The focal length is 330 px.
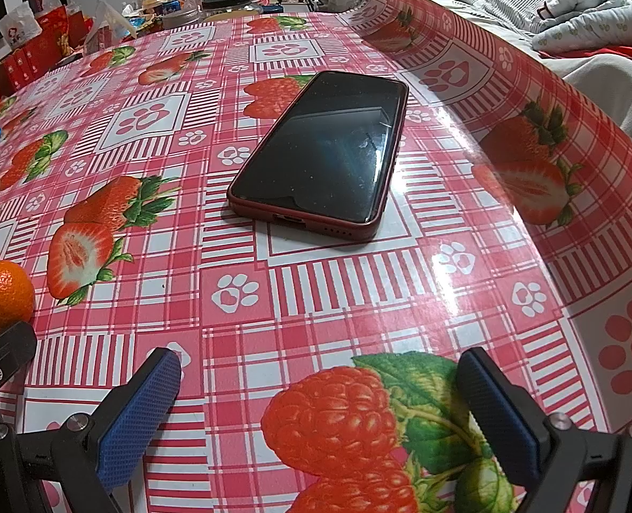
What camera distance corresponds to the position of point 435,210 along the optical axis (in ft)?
0.529

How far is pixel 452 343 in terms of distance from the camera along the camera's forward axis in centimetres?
11.9

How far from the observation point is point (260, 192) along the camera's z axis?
0.510 feet

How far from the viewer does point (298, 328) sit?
125 mm

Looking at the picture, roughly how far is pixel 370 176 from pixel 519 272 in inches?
3.49

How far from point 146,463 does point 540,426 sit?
0.413ft

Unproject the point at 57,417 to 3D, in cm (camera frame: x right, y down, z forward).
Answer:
(-11.0, 6.8, 9.4)

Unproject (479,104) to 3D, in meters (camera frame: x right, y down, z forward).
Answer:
(0.122, -0.115, 0.206)

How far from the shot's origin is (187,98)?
0.798ft

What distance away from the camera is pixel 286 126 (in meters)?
0.189

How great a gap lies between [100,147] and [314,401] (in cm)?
24.0

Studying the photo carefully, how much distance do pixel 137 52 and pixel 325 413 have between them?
51.1cm

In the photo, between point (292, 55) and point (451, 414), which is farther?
point (292, 55)

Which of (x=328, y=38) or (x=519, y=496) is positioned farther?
(x=328, y=38)

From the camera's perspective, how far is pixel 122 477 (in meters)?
0.060

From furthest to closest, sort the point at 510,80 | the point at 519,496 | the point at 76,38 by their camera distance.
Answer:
the point at 76,38
the point at 510,80
the point at 519,496

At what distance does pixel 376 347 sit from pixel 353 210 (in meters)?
0.062

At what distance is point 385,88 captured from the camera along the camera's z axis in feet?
0.726

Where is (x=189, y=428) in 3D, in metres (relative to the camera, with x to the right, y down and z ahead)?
(-0.046, 0.062, 0.100)

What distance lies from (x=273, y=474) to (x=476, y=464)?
0.071 meters

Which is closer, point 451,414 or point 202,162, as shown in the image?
point 451,414

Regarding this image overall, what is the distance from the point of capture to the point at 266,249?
0.148 metres

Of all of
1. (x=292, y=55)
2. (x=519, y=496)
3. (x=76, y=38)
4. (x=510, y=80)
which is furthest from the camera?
(x=76, y=38)
